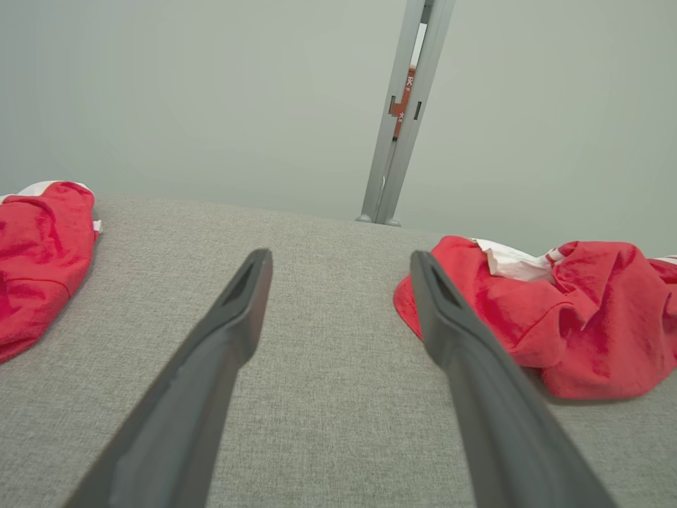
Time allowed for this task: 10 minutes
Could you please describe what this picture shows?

Two grey gripper fingers reach over a speckled grey surface with crumpled red cloth items on the left and right, in front of a pale wall and a metal post.

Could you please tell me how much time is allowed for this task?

10 minutes

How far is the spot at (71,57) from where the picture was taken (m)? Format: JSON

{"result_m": 0.58}

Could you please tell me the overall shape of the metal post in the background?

Long, straight and narrow

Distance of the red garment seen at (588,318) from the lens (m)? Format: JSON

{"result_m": 0.25}

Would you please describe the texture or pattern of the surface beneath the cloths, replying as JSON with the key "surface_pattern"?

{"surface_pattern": "fine grey speckled weave"}

